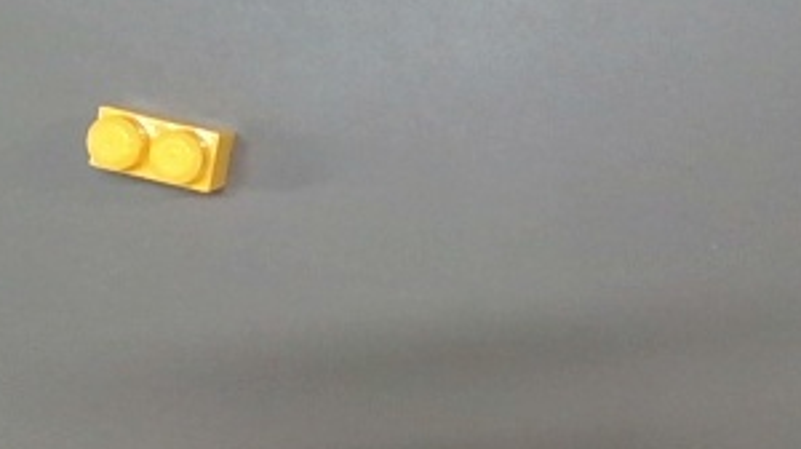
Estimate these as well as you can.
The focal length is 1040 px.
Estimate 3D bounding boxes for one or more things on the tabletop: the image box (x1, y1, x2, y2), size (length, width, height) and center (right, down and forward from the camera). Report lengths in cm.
1. yellow toy brick: [85, 107, 235, 192]; [6.7, 3.3, 4.6]; [-12.0, -3.9, 54.1] cm

